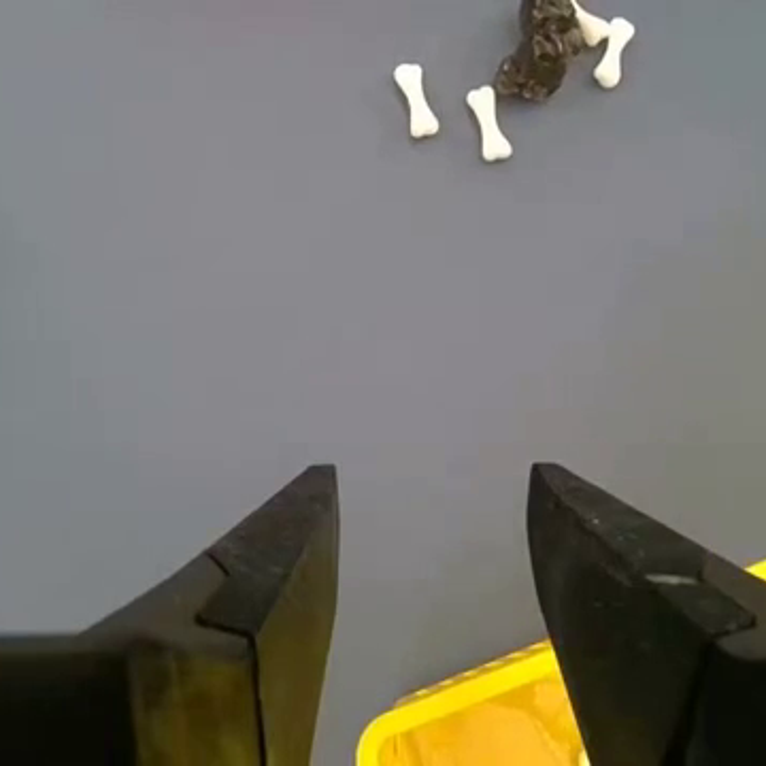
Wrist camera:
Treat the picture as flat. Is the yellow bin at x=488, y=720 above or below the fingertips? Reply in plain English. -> In the picture, the yellow bin at x=488, y=720 is below the fingertips.
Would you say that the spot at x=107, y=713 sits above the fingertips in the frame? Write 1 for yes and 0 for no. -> 0.
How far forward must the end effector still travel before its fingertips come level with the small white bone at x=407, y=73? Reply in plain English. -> The forward offset of the small white bone at x=407, y=73 from the gripper's fingertips along the approach axis is 15.4 cm.
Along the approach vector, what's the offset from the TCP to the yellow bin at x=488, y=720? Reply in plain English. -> Along the gripper's pointing direction, the yellow bin at x=488, y=720 lies ahead of the fingertips by 5.8 cm.
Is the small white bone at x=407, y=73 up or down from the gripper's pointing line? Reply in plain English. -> To aim directly at the small white bone at x=407, y=73, the end effector must shift, in its own frame, up.
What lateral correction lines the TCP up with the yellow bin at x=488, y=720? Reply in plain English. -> To line the gripper up with the yellow bin at x=488, y=720, it needs to move 2.2 cm to the right.
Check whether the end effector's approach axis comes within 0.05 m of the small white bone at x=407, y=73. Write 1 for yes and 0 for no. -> 0
